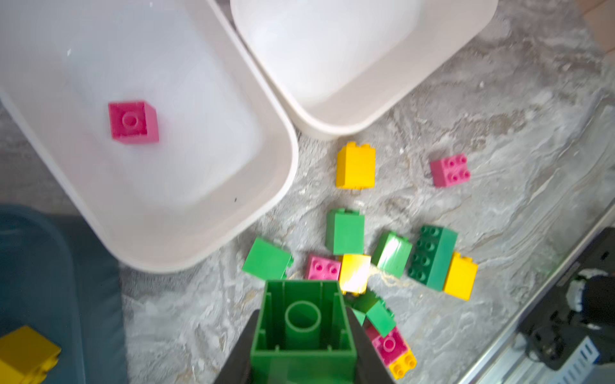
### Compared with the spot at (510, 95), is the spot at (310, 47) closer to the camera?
Yep.

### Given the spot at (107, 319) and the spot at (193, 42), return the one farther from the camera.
spot at (193, 42)

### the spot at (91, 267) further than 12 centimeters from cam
Yep.

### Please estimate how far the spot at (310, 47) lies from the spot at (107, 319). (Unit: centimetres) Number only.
31.8

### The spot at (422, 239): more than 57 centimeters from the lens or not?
Nope.

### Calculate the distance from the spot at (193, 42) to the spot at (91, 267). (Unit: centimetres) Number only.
21.7

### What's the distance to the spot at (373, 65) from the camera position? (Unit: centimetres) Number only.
25.5

